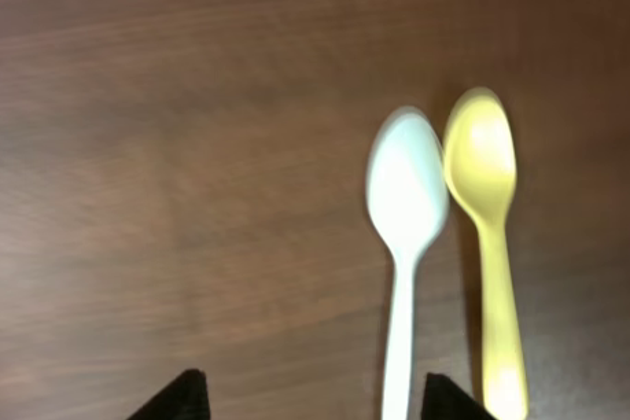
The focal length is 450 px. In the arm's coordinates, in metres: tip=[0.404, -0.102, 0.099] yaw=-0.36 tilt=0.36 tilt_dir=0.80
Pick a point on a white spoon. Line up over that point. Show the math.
White spoon: at (408, 201)
Spot straight below the gripper: (279, 282)
Gap right in the image ≈ 0.058 m
Gap up in the image ≈ 0.037 m
Image right, in the arm's axes = (cos(yaw), sin(yaw)) = (cos(-0.36), sin(-0.36)) = (0.936, -0.352)
Image up, in the arm's axes = (-sin(yaw), cos(yaw)) = (0.352, 0.936)
Move = gap right × image right + gap up × image up = 0.058 × (0.936, -0.352) + 0.037 × (0.352, 0.936) = (0.067, 0.014) m
New position = tip + move = (0.404, -0.102) + (0.067, 0.014) = (0.471, -0.088) m
Length of the move = √(0.067² + 0.014²) = 0.068 m
Lined up before the move (within 0.02 m)? 0.068 ≥ 0.02, so no
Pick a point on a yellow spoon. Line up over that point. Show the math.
Yellow spoon: at (478, 143)
Spot straight below the gripper: (279, 282)
Gap right in the image ≈ 0.087 m
Gap up in the image ≈ 0.062 m
Image right, in the arm's axes = (cos(yaw), sin(yaw)) = (cos(-0.36), sin(-0.36)) = (0.936, -0.352)
Image up, in the arm's axes = (-sin(yaw), cos(yaw)) = (0.352, 0.936)
Move = gap right × image right + gap up × image up = 0.087 × (0.936, -0.352) + 0.062 × (0.352, 0.936) = (0.103, 0.027) m
New position = tip + move = (0.404, -0.102) + (0.103, 0.027) = (0.507, -0.075) m
Length of the move = √(0.103² + 0.027²) = 0.106 m
Lined up before the move (within 0.02 m)? 0.106 ≥ 0.02, so no
